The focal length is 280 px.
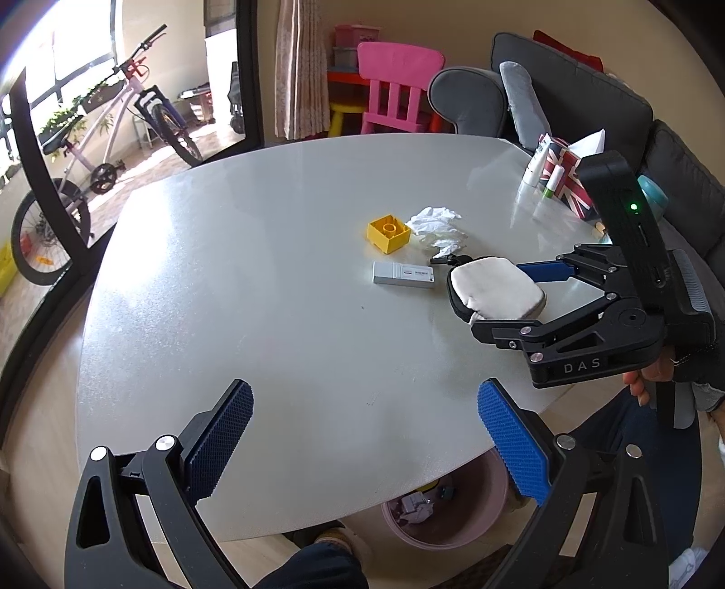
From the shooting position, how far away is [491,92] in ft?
1.72

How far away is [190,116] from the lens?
5.371 feet

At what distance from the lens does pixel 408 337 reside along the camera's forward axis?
22.6 cm

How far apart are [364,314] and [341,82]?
4.659 feet

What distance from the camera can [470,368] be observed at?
0.21 m

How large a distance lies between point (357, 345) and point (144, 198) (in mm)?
448

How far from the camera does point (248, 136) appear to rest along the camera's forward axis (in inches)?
46.92

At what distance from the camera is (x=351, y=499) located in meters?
0.15

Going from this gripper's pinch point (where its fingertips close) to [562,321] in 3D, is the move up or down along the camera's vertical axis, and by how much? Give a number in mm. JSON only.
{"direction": "up", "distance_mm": 27}

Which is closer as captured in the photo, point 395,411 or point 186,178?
point 395,411

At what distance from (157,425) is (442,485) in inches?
22.05

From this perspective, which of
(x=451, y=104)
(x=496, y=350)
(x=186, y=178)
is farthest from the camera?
(x=451, y=104)

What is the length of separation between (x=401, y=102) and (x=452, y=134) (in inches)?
25.84

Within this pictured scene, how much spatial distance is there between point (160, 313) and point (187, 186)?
0.25 meters

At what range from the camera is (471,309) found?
18.9cm

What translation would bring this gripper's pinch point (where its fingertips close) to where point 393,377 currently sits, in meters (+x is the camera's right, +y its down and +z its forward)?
(0.021, 0.018, 0.074)

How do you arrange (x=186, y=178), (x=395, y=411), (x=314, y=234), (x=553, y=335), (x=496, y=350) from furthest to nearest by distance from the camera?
(x=186, y=178)
(x=314, y=234)
(x=496, y=350)
(x=395, y=411)
(x=553, y=335)

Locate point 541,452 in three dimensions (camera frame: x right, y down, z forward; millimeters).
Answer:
(51, 42, 61)

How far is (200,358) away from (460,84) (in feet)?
2.75

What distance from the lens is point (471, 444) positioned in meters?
0.18

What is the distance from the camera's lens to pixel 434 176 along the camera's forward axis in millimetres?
391

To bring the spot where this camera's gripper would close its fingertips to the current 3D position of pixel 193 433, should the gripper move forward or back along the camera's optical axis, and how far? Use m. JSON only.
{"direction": "back", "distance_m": 0.059}

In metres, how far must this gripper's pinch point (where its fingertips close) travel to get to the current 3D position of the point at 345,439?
0.07

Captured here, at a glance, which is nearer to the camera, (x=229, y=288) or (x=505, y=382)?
(x=505, y=382)

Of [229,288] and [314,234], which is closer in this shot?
[229,288]

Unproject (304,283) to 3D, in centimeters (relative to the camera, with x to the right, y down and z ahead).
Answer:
(-5.7, -2.1, 25.0)

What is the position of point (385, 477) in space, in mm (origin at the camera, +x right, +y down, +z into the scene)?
(13, 114, 162)
